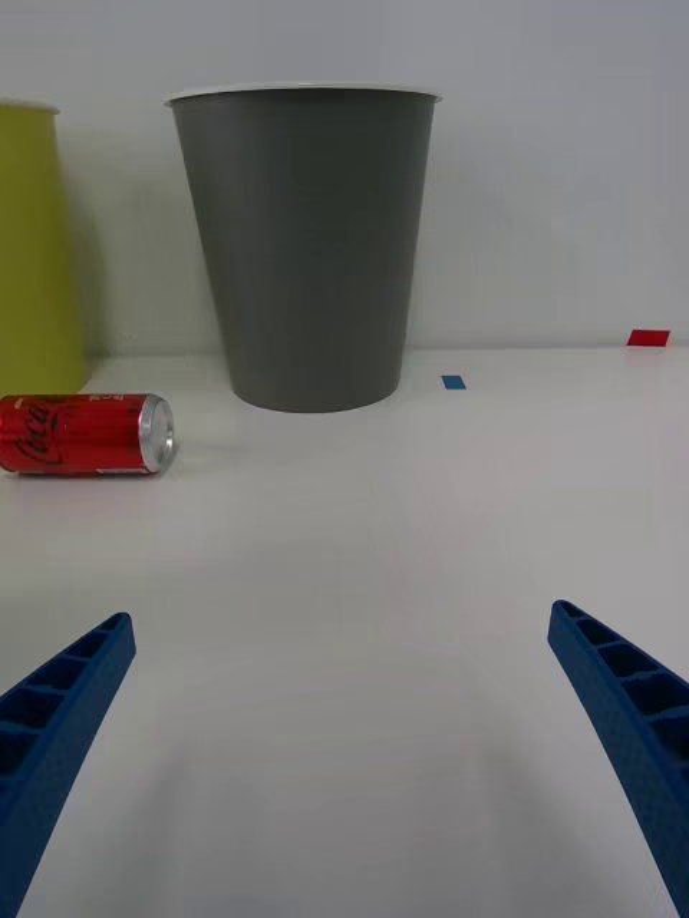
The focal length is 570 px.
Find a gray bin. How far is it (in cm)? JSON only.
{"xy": [307, 227], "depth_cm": 39.4}
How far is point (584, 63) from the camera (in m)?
0.510
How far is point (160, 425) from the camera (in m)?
0.375
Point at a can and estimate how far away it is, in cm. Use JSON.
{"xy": [43, 435], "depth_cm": 35.2}
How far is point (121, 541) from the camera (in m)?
0.313
